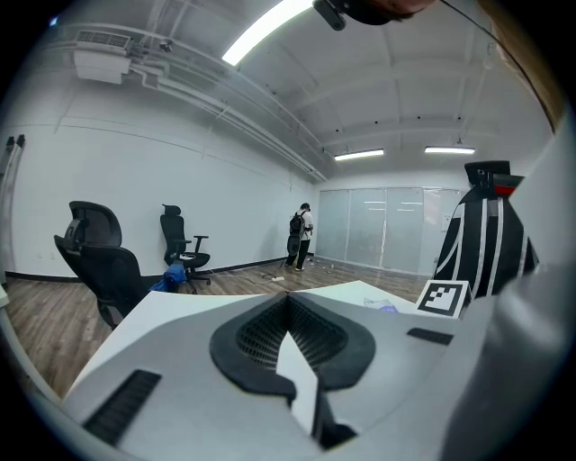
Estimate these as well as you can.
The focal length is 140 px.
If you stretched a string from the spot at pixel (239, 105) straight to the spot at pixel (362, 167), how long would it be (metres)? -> 3.975 metres
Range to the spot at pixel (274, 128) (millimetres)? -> 2834 millimetres
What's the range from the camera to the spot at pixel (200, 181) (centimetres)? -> 200.1 centimetres
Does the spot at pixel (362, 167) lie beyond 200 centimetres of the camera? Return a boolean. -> true
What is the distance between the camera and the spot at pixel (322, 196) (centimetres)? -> 485.7 centimetres
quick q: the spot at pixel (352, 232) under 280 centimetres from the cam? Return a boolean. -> false
